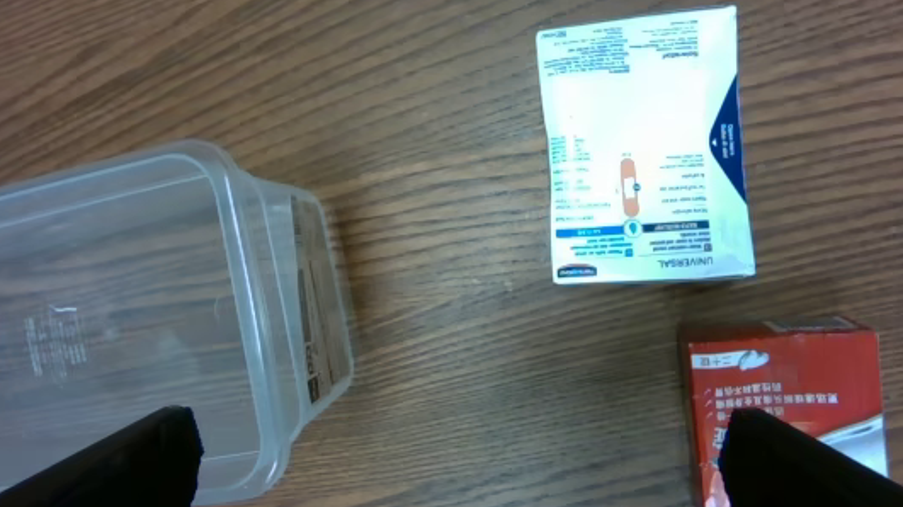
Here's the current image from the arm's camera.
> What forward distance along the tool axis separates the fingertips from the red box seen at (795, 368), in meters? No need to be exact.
Roughly 0.11m
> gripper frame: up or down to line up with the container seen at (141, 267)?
Down
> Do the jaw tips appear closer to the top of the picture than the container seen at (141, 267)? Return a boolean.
False
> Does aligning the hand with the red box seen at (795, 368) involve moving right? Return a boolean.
True
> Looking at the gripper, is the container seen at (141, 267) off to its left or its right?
Left
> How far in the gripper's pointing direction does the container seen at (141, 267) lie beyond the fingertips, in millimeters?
Roughly 213mm
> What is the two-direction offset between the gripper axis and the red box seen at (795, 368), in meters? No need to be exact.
0.14m right, then 0.07m down
